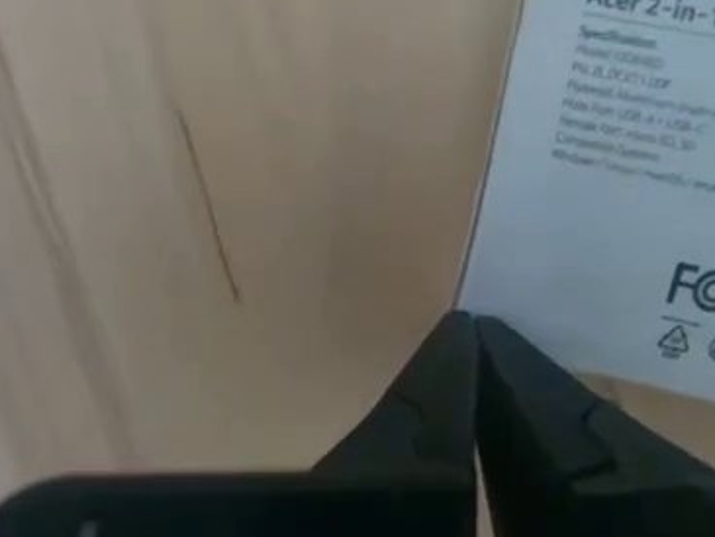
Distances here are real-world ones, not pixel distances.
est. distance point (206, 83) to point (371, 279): 4.3 cm
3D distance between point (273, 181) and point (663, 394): 7.5 cm
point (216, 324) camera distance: 11.8 cm
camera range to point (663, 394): 10.4 cm
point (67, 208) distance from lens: 11.3 cm
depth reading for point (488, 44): 10.3 cm
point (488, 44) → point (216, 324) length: 6.8 cm
